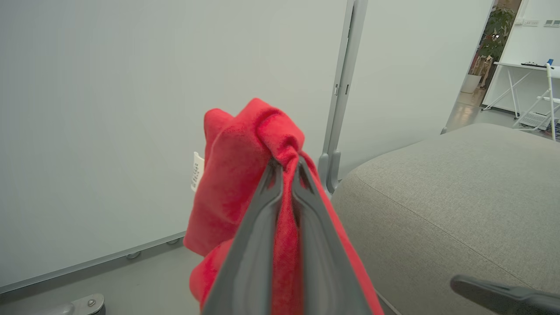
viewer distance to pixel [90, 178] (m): 0.44
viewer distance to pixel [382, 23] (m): 0.70
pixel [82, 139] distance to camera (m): 0.41
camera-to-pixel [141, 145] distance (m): 0.47
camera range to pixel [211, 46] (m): 0.47
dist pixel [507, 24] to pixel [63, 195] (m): 5.21
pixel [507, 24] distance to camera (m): 3.09
